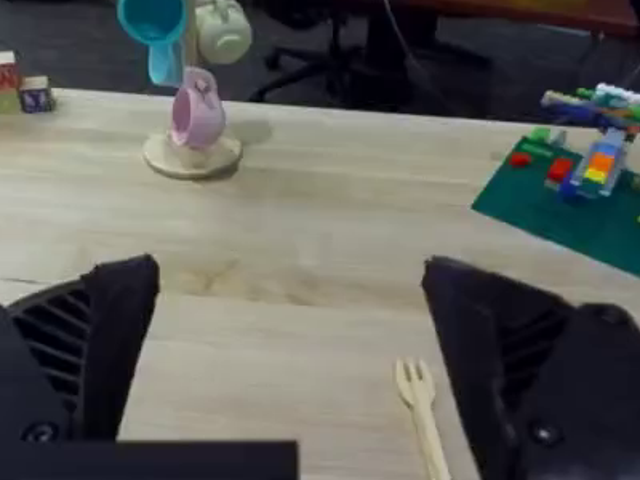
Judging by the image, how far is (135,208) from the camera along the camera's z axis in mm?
534

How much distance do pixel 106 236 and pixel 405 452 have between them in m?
0.306

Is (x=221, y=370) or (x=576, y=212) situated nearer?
(x=221, y=370)

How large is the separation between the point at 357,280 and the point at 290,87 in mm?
2080

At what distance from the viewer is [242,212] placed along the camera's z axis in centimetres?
54.4

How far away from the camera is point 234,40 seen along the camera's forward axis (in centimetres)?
53.2

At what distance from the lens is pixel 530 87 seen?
2582mm

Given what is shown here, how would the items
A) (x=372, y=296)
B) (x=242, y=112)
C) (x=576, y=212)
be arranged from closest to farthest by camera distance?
(x=372, y=296)
(x=576, y=212)
(x=242, y=112)

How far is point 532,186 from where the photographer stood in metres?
0.601

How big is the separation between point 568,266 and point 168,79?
16.04 inches

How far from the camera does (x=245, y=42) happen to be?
1.784 ft

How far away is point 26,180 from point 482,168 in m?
0.461

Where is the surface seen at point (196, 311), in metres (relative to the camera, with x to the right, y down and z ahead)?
(-0.097, 0.055, 0.451)

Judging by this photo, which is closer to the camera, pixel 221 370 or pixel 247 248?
pixel 221 370

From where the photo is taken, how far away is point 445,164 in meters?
0.624

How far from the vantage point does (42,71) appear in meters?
2.495

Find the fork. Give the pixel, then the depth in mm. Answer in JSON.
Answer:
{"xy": [426, 428], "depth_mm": 390}

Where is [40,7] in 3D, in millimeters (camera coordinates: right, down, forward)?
(-1485, -1240, 3008)
